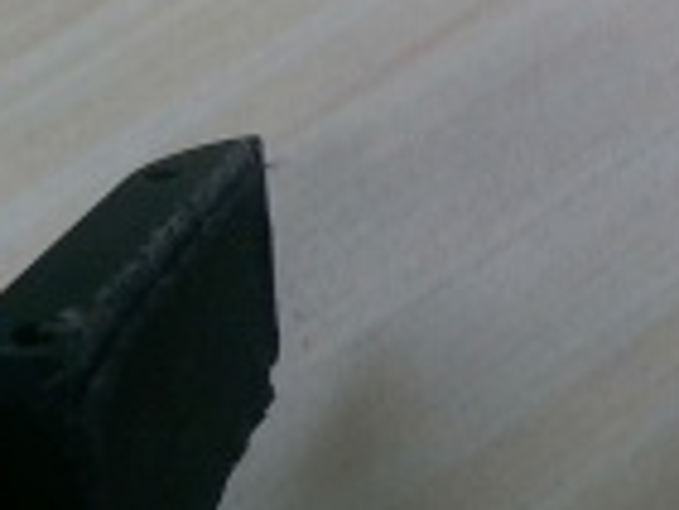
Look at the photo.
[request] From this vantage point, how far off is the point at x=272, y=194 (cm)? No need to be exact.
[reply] Roughly 13 cm
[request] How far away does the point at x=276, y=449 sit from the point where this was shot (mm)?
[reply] Roughly 122 mm
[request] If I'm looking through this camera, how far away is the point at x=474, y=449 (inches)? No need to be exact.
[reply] Roughly 5 in
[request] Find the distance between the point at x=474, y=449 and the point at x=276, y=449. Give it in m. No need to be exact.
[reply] Roughly 0.02 m
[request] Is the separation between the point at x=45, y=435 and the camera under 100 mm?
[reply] Yes
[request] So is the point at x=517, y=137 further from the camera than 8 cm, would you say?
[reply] Yes
